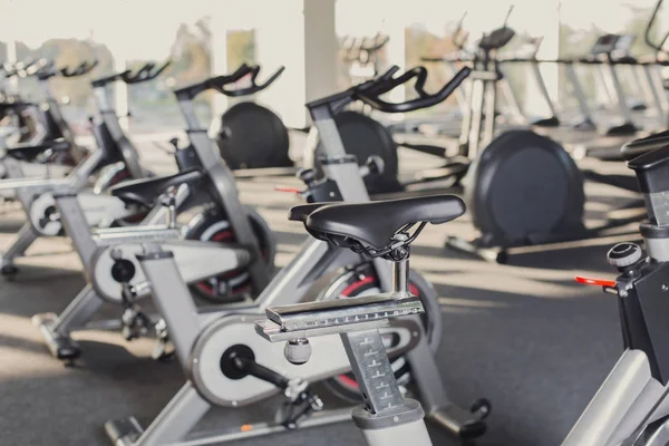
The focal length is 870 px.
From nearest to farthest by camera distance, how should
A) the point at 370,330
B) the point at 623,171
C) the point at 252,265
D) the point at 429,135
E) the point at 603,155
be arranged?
the point at 370,330 < the point at 252,265 < the point at 603,155 < the point at 623,171 < the point at 429,135

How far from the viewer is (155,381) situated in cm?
295

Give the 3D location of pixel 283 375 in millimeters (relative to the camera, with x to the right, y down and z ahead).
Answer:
(-133, 400, 2277)

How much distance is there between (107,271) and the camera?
319cm

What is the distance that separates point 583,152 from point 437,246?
5.30 feet

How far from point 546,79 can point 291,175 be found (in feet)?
17.5

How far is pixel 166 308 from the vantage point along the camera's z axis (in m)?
2.21

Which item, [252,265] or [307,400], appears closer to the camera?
[307,400]

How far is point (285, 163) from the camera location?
7805mm

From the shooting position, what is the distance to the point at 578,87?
864cm

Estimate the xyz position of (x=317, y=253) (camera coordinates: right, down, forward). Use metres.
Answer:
(-0.05, 0.09, 2.53)

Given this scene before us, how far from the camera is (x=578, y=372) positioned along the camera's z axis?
9.50 ft

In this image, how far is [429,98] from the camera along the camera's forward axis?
2256 mm

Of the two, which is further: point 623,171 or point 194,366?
point 623,171

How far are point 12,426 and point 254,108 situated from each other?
5.09 meters

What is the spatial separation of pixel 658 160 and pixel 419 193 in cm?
495

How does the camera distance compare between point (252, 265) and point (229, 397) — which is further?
point (252, 265)

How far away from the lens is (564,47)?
11375 mm

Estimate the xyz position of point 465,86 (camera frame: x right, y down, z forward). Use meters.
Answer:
(1.48, -1.54, 9.77)

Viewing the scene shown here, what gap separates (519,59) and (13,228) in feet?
13.1

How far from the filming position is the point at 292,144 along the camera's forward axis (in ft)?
32.8

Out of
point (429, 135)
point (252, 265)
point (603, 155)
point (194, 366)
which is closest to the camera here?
point (194, 366)

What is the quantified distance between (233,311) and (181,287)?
263mm
